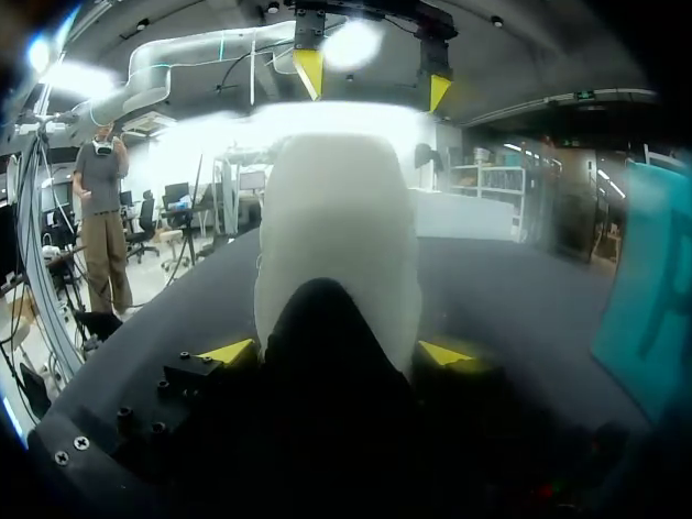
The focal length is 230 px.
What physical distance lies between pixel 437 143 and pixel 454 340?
18.009 feet

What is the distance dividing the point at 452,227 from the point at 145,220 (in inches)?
164.45

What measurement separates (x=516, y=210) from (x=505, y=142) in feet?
7.522

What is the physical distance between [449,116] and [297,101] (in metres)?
3.249

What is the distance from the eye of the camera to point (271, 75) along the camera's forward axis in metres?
2.811

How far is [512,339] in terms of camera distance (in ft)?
0.454

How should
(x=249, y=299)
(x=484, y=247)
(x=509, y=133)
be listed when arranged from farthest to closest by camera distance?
(x=509, y=133) > (x=484, y=247) > (x=249, y=299)

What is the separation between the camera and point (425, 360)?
0.090 meters

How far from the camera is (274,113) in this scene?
3.602 metres

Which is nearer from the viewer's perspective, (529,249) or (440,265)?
(440,265)

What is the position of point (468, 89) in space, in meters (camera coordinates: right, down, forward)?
(2.293, -3.144, 2.990)

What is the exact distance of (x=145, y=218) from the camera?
2.694 metres

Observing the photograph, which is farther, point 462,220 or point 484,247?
point 462,220

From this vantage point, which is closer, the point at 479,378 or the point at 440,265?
the point at 479,378

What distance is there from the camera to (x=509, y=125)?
10.551ft

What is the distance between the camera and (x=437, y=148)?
14.759 ft

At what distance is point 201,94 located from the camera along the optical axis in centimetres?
296.3

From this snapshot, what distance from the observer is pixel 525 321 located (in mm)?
158

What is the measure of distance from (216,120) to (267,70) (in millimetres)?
1557

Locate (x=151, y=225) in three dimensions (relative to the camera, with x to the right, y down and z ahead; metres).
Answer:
(-3.264, -0.582, 2.862)

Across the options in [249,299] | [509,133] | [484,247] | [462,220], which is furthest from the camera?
[509,133]

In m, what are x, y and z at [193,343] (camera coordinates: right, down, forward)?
(-0.109, 0.060, 0.133)

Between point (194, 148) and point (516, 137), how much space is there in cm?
681.5
